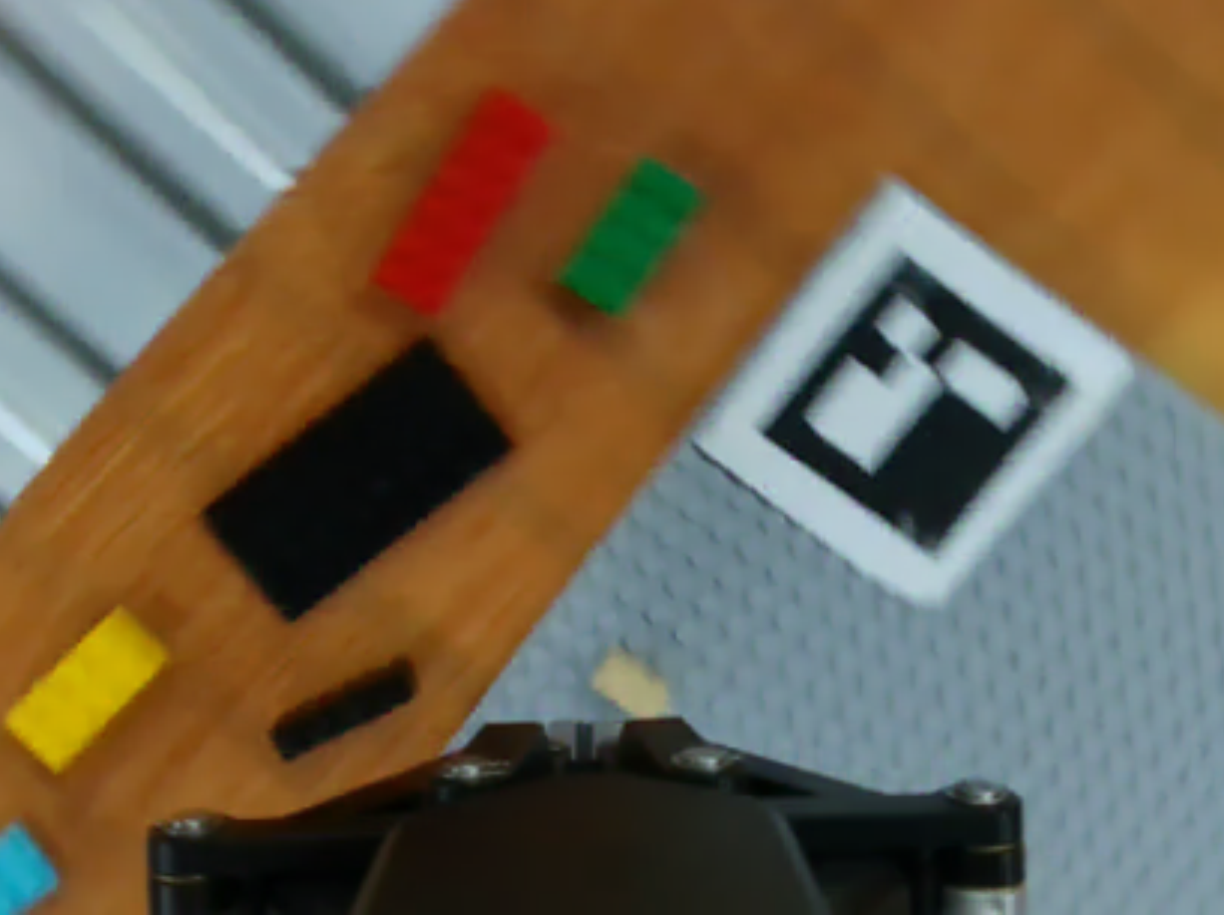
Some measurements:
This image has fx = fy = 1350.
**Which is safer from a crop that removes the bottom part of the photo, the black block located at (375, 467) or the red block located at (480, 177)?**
The red block

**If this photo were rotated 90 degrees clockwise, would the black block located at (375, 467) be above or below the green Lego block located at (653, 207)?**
Above

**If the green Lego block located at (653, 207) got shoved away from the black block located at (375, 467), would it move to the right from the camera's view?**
Yes

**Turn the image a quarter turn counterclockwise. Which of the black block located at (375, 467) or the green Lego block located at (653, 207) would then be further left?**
The green Lego block

